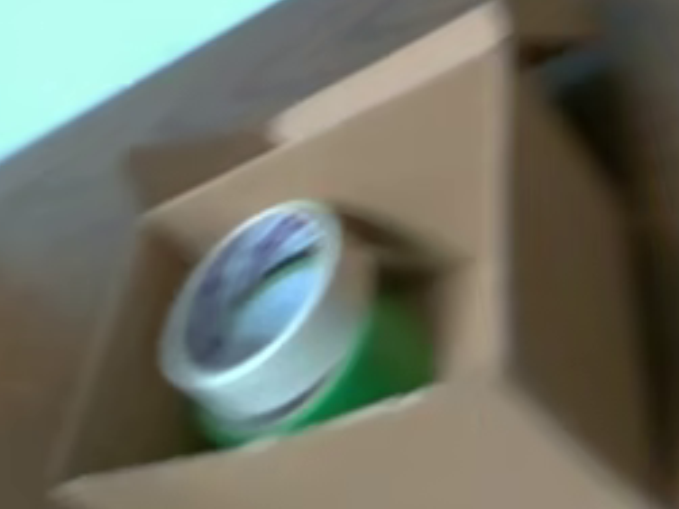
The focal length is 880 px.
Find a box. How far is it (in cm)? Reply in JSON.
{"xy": [499, 456], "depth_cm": 25.3}
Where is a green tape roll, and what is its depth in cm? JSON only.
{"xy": [390, 361], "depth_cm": 34.8}
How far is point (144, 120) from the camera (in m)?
0.761
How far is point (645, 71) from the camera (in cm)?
39.7
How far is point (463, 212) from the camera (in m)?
0.374
